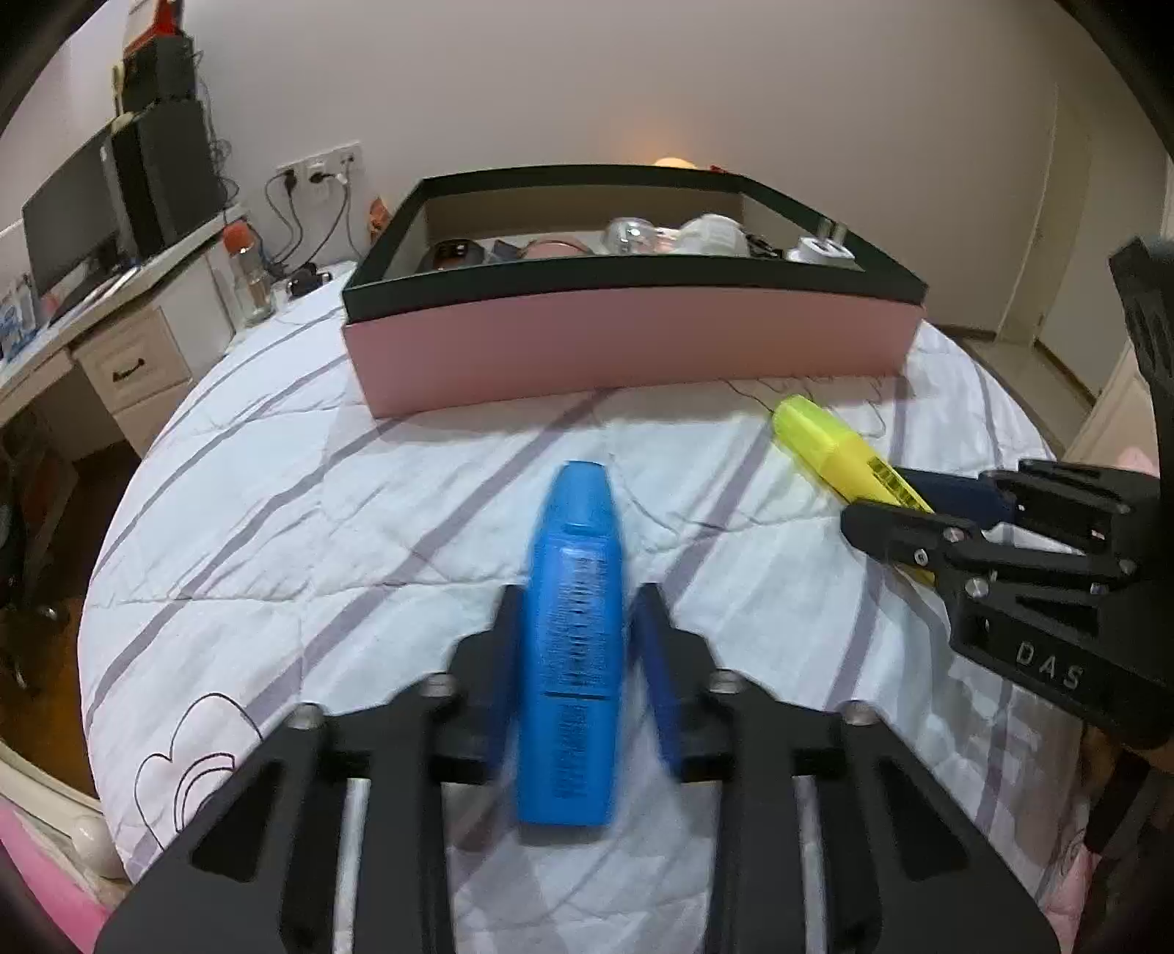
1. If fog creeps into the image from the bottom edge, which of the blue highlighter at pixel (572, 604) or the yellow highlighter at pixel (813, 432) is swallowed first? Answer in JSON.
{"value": "the blue highlighter"}
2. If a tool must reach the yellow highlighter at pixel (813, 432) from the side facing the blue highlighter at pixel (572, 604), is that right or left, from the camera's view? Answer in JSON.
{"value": "left"}
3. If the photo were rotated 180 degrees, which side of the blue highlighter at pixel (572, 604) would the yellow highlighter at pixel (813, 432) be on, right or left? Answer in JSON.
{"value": "left"}
